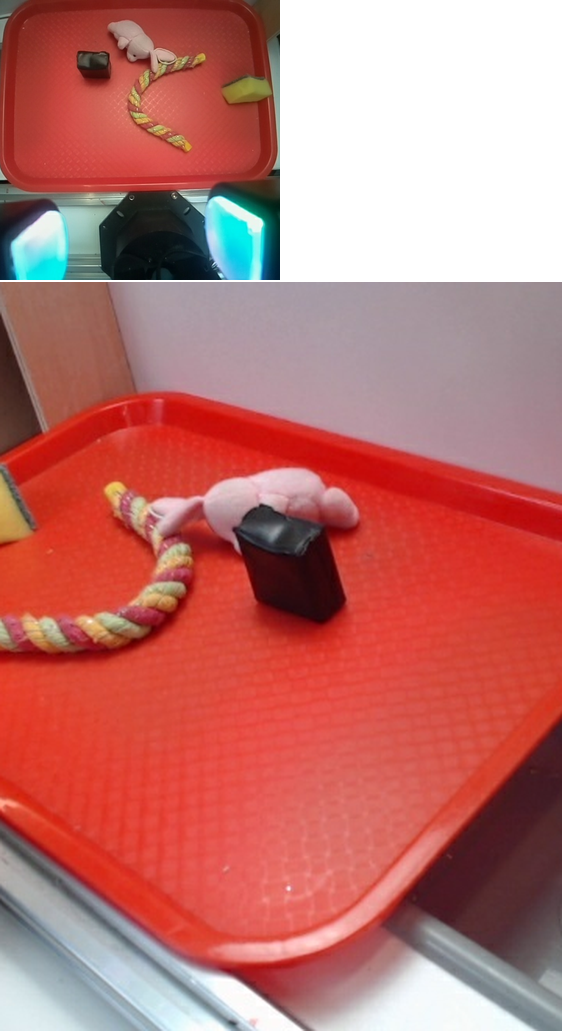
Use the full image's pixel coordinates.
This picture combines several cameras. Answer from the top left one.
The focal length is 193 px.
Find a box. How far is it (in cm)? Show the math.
Location: (94, 63)
Opposite edges: (77, 64), (110, 64)
Size in the image = 110 - 77 = 33 px
Actual size ≈ 4.2 cm
Distance = focal length * actual size / size in the image = 193 * 4.2 / 33 = 24.6 cm
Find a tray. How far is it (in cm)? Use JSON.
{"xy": [66, 146], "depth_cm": 28.1}
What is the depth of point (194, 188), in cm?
26.8
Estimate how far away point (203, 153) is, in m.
0.283
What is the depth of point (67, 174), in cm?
27.9
